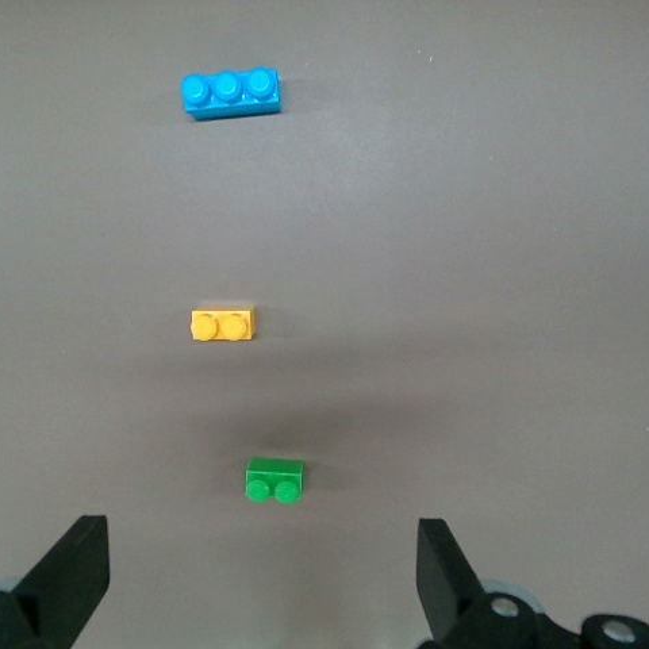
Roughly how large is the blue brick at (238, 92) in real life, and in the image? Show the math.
Physical size ≈ 9.4 cm
Edge pixels: (183, 98), (279, 89)
Apparent size = √((279 − 183)² + (98 − 89)²) = 96 px
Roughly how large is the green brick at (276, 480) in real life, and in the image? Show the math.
Physical size ≈ 6.3 cm
Edge pixels: (246, 478), (302, 482)
Apparent size = √((302 − 246)² + (482 − 478)²) = 56 px
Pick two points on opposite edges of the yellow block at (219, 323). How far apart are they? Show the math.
Physical size ≈ 6.5 cm
Edge pixels: (192, 323), (254, 323)
Apparent size = 254 − 192 = 62 px
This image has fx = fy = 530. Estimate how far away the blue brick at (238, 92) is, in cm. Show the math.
Distance from the camera = focal length × physical size / apparent size = 530 × 9.4 / 96 = 51.9 cm
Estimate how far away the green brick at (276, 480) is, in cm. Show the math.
Distance from the camera = focal length × physical size / apparent size = 530 × 6.3 / 56 = 59.6 cm
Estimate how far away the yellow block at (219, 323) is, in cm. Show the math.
Distance from the camera = focal length × physical size / apparent size = 530 × 6.5 / 62 = 55.6 cm
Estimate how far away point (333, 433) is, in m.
0.613
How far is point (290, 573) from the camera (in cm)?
64.9
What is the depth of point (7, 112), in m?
0.558
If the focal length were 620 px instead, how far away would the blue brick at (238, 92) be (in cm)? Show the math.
Distance from the camera = focal length × physical size / apparent size = 620 × 9.4 / 96 = 60.7 cm
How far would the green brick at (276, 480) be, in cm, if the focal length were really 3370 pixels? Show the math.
Distance from the camera = focal length × physical size / apparent size = 3370 × 6.3 / 56 = 379.1 cm
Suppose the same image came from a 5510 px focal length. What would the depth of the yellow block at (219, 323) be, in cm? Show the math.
Distance from the camera = focal length × physical size / apparent size = 5510 × 6.5 / 62 = 577.7 cm
